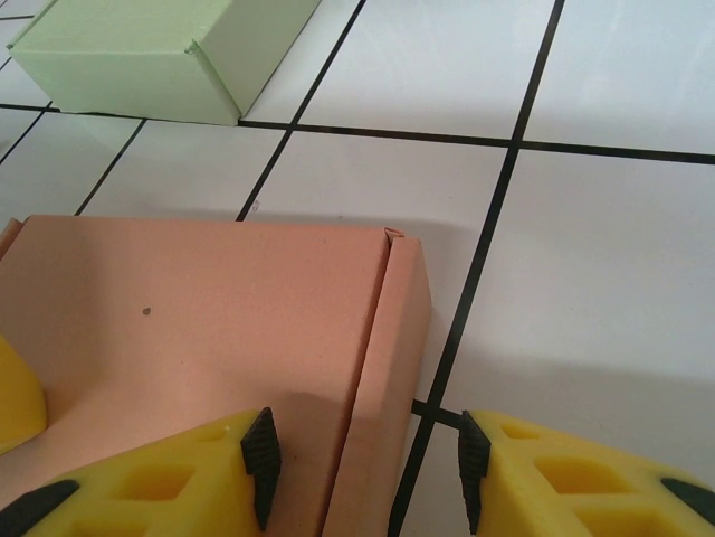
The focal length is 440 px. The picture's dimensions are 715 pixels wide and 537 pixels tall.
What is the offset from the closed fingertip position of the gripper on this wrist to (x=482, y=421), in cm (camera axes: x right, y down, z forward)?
(2.2, -0.6, -0.8)

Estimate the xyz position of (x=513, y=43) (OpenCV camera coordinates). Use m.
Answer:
(0.066, -0.097, 0.185)

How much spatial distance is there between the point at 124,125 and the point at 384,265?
21.3 cm

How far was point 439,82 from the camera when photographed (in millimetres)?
187

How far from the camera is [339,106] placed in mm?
200

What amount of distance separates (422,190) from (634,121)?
7.5 cm

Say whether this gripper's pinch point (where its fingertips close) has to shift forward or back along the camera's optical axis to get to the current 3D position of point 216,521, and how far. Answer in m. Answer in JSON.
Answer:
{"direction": "back", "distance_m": 0.031}

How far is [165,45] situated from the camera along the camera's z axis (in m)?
0.193

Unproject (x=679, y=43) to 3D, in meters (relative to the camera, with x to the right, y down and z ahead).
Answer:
(0.117, -0.084, 0.159)

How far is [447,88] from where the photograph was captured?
0.605 ft

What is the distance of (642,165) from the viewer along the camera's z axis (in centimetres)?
14.1

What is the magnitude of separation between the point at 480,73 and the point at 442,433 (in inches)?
5.66

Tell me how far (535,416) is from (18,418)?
0.417 ft

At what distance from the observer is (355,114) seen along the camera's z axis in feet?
0.636

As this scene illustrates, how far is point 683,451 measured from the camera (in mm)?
104

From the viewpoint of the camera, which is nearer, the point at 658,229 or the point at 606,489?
the point at 606,489

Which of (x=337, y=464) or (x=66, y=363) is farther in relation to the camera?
(x=66, y=363)

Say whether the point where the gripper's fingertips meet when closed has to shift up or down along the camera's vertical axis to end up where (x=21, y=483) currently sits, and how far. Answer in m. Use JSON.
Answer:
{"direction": "down", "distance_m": 0.019}

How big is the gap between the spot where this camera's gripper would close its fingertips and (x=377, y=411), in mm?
6

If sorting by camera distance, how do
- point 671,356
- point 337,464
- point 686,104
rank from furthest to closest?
point 686,104 > point 671,356 > point 337,464

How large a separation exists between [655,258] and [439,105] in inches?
3.92

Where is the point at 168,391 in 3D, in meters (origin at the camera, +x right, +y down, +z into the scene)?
(-0.047, 0.029, 0.109)

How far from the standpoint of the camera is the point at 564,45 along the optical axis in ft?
0.577

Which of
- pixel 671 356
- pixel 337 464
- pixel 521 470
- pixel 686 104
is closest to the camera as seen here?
pixel 521 470

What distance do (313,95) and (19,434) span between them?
0.566 feet

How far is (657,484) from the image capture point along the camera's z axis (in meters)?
0.060
